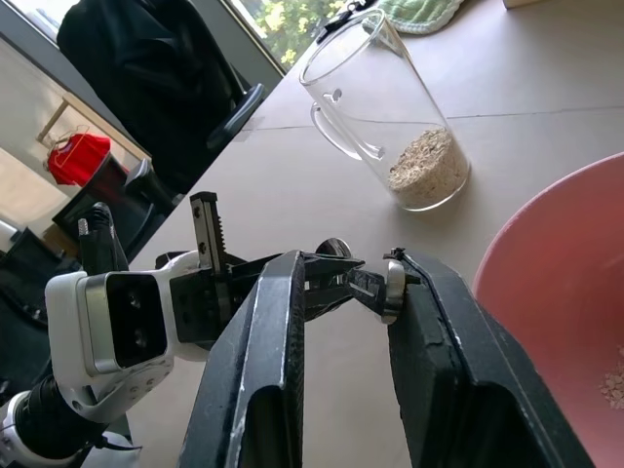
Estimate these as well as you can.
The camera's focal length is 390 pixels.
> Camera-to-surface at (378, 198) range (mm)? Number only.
333
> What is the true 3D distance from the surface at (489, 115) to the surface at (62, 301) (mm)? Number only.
310
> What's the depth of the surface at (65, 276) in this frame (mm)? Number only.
163
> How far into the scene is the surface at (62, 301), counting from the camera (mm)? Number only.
156
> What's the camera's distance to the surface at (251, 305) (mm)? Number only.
71
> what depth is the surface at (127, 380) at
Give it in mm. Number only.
258
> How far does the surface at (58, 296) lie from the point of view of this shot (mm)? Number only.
157
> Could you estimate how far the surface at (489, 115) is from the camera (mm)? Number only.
303
